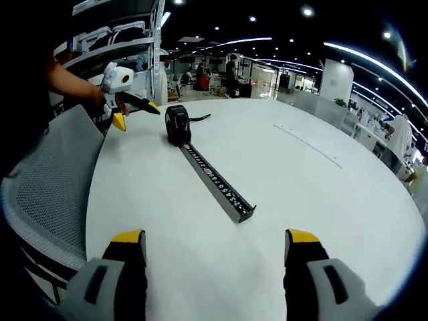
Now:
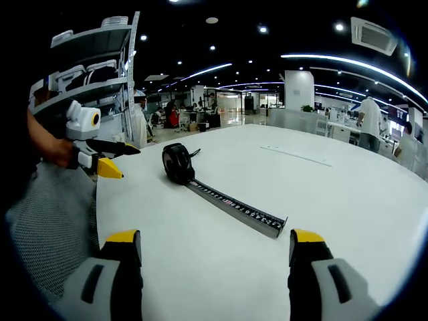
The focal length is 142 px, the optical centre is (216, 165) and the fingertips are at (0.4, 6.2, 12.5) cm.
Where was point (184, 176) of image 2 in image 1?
[179, 138]
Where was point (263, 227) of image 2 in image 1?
[230, 207]
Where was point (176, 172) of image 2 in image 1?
[172, 133]
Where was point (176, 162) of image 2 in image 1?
[173, 123]
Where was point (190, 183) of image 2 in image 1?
[184, 146]
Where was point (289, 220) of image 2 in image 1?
[262, 209]
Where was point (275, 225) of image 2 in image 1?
[241, 209]
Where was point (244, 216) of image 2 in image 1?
[217, 190]
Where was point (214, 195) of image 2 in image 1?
[199, 161]
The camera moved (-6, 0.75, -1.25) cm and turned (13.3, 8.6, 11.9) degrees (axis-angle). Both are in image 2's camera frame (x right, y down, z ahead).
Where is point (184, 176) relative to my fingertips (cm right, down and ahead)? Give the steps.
Same point in image 1: (179, 138)
Lens distortion: small
Without the rotation = (179, 138) rotated by (-13.3, -8.6, -11.9) degrees = (154, 181)
Parallax in x = 154 - 184 = -30 px
Pixels from centre = 154 - 216 = -62 px
Depth = (focal length × move right - pixels from centre × move ahead) / parallax = (142 × (-6) - (-62) × (-1.25)) / (-30) = (-852 - 77.5) / (-30) = -929.5 / (-30) = 31.0 cm
Right of the camera ≈ -7.3 cm
Down from the camera ≈ 2.5 cm
Offset = (right, down, depth) - fingertips = (-7.3, 2.5, 31.0) - (0.4, 6.2, 12.5) = (-7.7, -3.7, 18.5) cm
Between the fingers? no
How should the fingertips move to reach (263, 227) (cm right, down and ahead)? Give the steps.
Same point in image 1: (230, 207)
Lens distortion: too large to triangulate
Estimated depth ≈ 18.2 cm
Right of the camera ≈ 6.7 cm
Down from the camera ≈ 8.8 cm
Offset = (right, down, depth) - fingertips = (6.7, 8.8, 18.2) - (0.4, 6.2, 12.5) = (6.3, 2.6, 5.7) cm
Between the fingers? no
